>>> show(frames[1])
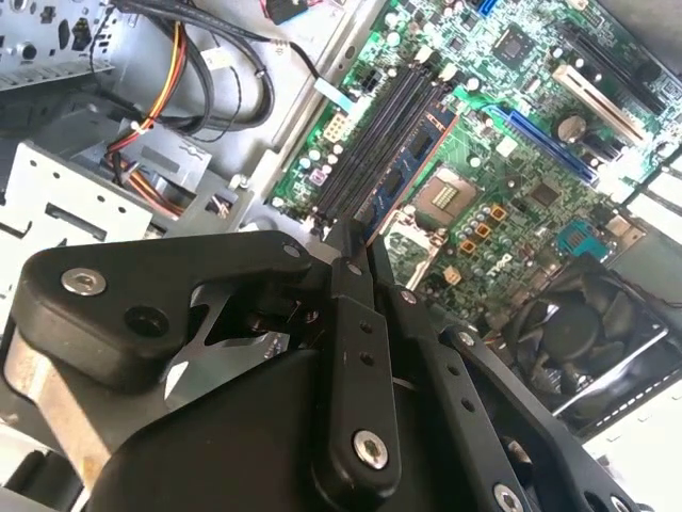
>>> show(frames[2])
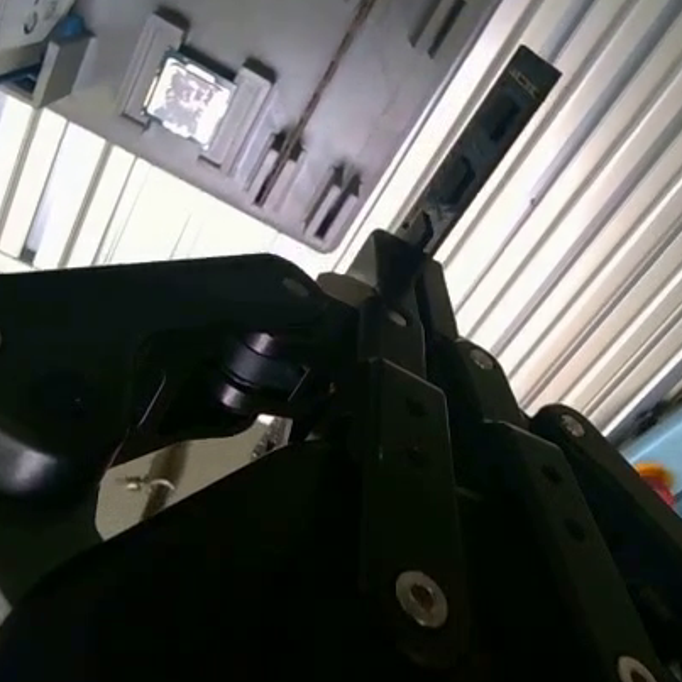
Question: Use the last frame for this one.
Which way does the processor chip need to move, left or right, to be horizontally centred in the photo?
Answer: Right.

